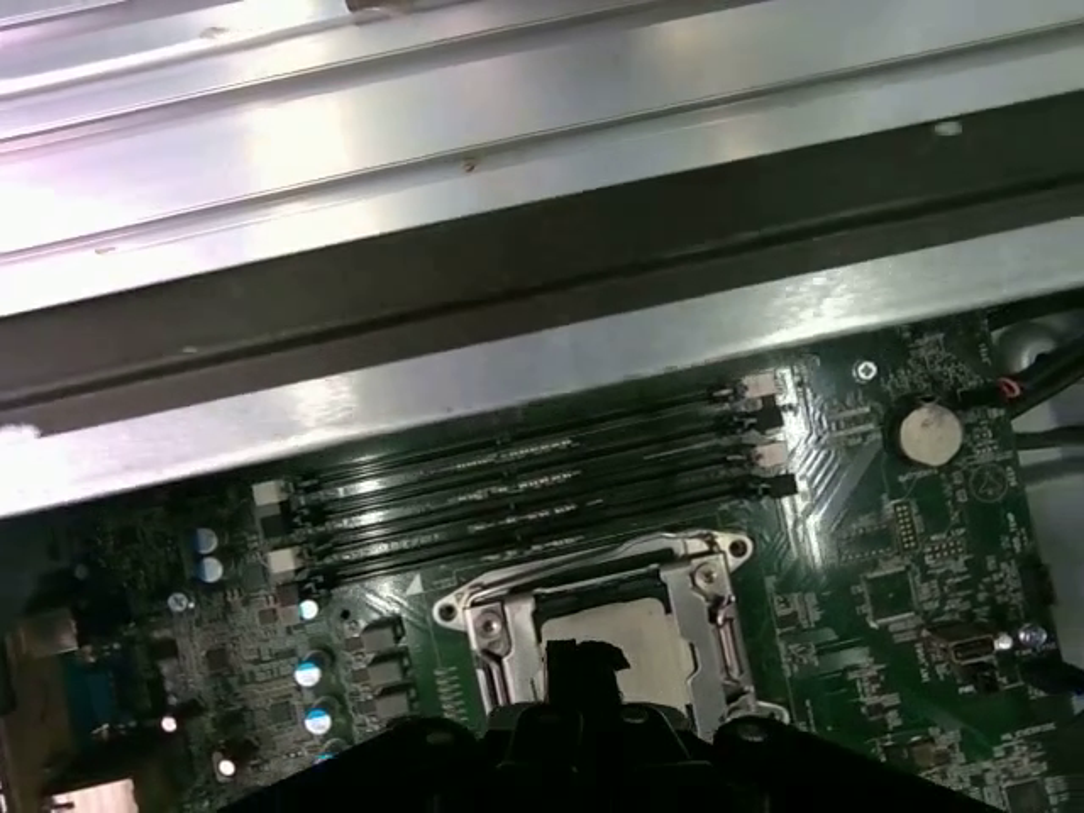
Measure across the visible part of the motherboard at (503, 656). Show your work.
True size ≈ 30.6 cm
Edges: (73, 736), (1039, 557)
Apparent size = √((1039 − 73)² + (736 − 557)²) = 982 px
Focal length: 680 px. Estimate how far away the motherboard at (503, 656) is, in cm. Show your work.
Distance = focal length × true size / apparent size = 680 × 30.6 / 982 = 21.2 cm
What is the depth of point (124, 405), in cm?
6.4
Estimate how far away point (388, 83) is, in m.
0.239
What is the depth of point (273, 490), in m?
0.194
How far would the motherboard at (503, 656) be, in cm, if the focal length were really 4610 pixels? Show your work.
Distance = focal length × true size / apparent size = 4610 × 30.6 / 982 = 143.7 cm
